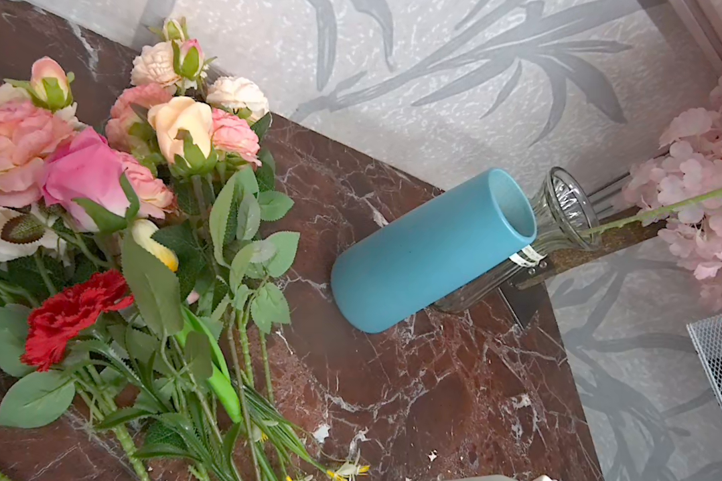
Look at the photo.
If a laser pointer held at the blue vase put its dot on the red carnation, in which direction across the image was it shining, right or left?
A. left
B. right
A
Numbering the items starting from the image's right edge, which gets number 1, the red carnation or the blue vase?
A. the red carnation
B. the blue vase
B
Does the blue vase fall short of being as close to the camera as the red carnation?
A. no
B. yes
B
